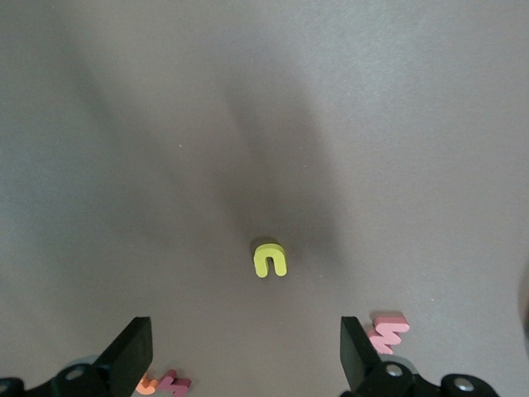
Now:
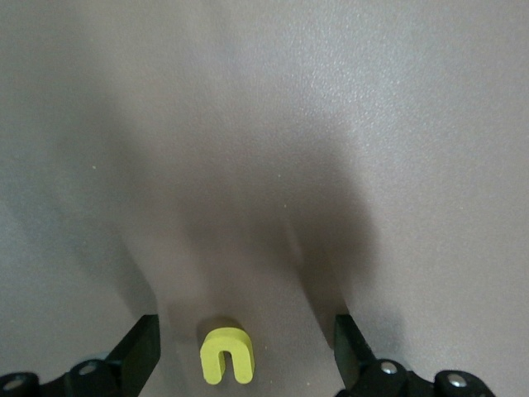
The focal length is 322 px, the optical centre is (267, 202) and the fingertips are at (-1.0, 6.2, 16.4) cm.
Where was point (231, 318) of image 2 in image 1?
[272, 237]
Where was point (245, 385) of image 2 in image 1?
[282, 276]
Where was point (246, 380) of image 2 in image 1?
[283, 273]
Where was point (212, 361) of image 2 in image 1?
[261, 263]
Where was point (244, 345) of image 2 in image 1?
[281, 253]
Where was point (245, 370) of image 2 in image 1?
[281, 268]
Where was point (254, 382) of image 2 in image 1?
[288, 275]
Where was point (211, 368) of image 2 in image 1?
[260, 267]
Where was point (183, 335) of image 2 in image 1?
[240, 250]
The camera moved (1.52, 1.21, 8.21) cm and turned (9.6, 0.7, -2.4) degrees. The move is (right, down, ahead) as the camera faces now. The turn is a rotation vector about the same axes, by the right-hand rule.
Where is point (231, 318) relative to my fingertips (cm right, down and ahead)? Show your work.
In image 1: (272, 237)
Lens distortion: small
Without the rotation = (272, 237) rotated by (-9.6, -0.7, 2.4) degrees = (265, 293)
Parallax in x = 265 - 231 = 34 px
Pixels from centre = 265 - 267 = -2 px
Depth = (focal length × move right - pixels from centre × move ahead) / parallax = (322 × 1.52 - (-2) × 8.21) / 34 = (489.44 - (-16.42)) / 34 = 505.86 / 34 = 14.9 cm
Right of the camera = (x - centre x) × depth / focal length = (231 - 267) × 14.9 / 322 = -1.7 cm
Down from the camera = (y - centre y) × depth / focal length = (318 - 202) × 14.9 / 322 = 5.4 cm
From the fingertips = (right, down, depth) - fingertips = (-1.7, 5.4, 14.9) - (-1.0, 6.2, 16.4) = (-0.7, -0.8, -1.5) cm
Between the fingers? yes
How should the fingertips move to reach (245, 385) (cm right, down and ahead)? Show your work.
In image 1: (282, 276)
Lens distortion: small
Without the rotation = (282, 276) rotated by (-9.6, -0.7, 2.4) degrees = (274, 336)
Parallax in y = 336 - 385 = -49 px
Pixels from centre = 336 - 202 = 134 px
Depth = (focal length × move down - pixels from centre × move ahead) / parallax = (322 × 1.21 - 134 × 8.21) / (-49) = (389.62 - 1100.14) / (-49) = -710.52 / (-49) = 14.5 cm
Right of the camera = (x - centre x) × depth / focal length = (245 - 267) × 14.5 / 322 = -1.0 cm
Down from the camera = (y - centre y) × depth / focal length = (385 - 202) × 14.5 / 322 = 8.2 cm
From the fingertips = (right, down, depth) - fingertips = (-1.0, 8.2, 14.5) - (-1.0, 6.2, 16.4) = (0.0, 2.0, -1.9) cm
Between the fingers? no
